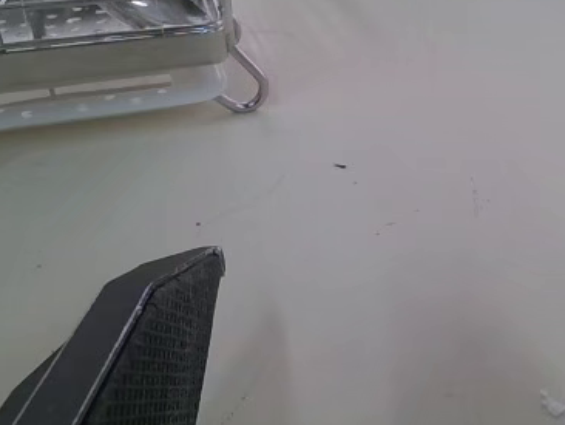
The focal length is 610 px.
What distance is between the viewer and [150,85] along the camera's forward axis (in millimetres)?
199

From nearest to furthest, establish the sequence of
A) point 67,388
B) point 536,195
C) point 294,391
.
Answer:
point 67,388, point 294,391, point 536,195

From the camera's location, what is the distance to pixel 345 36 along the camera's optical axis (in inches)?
9.60

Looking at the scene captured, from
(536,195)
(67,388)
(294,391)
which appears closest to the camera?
(67,388)

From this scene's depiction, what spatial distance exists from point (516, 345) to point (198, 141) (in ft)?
0.36

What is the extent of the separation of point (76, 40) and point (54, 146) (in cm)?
3.1

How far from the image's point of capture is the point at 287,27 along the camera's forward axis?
253 mm

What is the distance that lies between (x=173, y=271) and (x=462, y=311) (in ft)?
0.22

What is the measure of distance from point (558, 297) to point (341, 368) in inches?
2.01

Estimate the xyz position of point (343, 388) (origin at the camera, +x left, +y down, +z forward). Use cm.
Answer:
(-1.2, 3.3, 11.3)

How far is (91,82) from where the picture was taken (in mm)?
188

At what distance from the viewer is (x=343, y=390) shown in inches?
4.45

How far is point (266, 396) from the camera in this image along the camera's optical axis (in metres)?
0.11

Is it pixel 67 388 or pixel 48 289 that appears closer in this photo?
pixel 67 388

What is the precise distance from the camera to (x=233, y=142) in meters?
0.18

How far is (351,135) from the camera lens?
18.3 cm

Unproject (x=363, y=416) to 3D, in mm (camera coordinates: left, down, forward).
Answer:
(-15, 37, 109)

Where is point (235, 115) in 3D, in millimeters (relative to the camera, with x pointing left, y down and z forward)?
(14, -31, 195)

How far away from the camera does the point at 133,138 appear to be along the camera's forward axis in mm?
187

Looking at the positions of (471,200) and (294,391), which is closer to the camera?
(294,391)

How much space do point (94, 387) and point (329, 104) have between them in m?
0.15

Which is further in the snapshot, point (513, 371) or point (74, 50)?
point (74, 50)

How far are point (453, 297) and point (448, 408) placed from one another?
2.8cm
